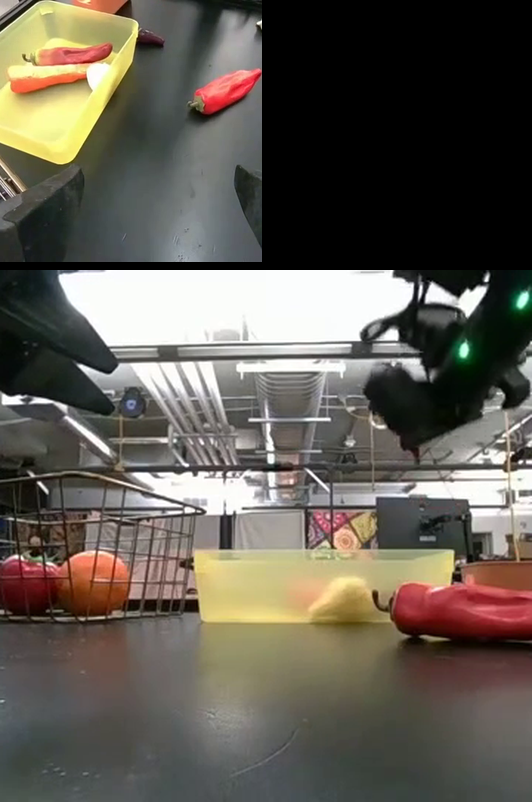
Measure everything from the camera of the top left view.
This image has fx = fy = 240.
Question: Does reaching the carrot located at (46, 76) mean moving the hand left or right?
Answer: Left

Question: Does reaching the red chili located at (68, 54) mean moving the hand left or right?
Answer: Left

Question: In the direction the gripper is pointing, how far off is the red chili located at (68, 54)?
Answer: 0.304 m

